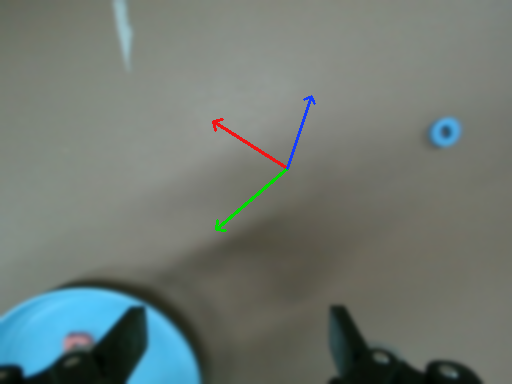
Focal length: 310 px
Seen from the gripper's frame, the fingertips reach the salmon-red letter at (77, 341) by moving 15.7 cm left, 8.2 cm down and 11.1 cm forward.
